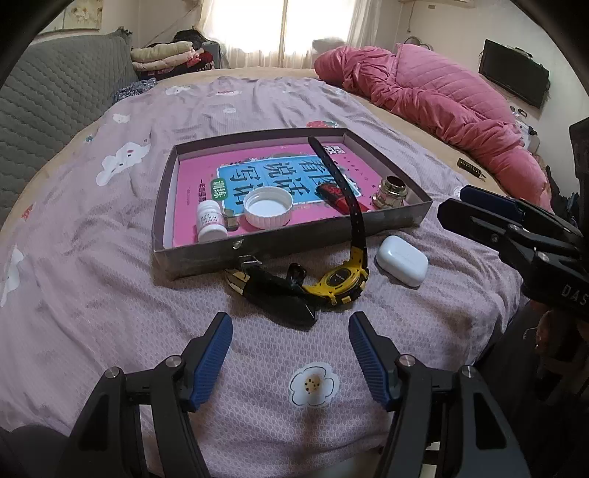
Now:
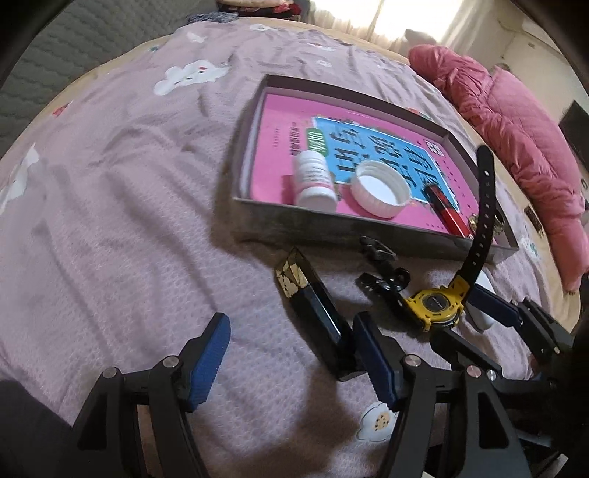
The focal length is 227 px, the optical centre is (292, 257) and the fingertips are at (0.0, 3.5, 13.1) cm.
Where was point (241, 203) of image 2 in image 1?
[159, 253]
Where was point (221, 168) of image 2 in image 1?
[152, 233]
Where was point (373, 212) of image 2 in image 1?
[263, 227]
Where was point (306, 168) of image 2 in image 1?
[200, 215]
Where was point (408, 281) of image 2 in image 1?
[302, 272]
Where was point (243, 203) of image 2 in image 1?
[160, 253]
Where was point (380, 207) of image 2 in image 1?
[266, 222]
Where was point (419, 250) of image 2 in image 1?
[320, 241]
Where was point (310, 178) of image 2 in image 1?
[203, 222]
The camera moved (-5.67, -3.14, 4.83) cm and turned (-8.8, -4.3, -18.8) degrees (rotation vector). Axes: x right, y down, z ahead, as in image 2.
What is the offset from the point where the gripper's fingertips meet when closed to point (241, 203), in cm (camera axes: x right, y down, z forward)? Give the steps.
In image 1: (159, 253)
Lens distortion: too large to triangulate
Estimated depth ≈ 11.2 cm
Right of the camera ≈ -2.6 cm
Down from the camera ≈ -2.8 cm
Offset = (right, down, depth) - fingertips = (-2.6, -2.8, 11.2) - (0.0, 3.5, 13.1) = (-2.6, -6.3, -1.9) cm
Between the fingers? no
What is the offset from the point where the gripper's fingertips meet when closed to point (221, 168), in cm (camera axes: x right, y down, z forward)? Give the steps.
In image 1: (152, 233)
Lens distortion: too large to triangulate
Estimated depth ≈ 16.4 cm
Right of the camera ≈ -5.6 cm
Down from the camera ≈ -7.1 cm
Offset = (right, down, depth) - fingertips = (-5.6, -7.1, 16.4) - (0.0, 3.5, 13.1) = (-5.6, -10.6, 3.3) cm
Between the fingers? no
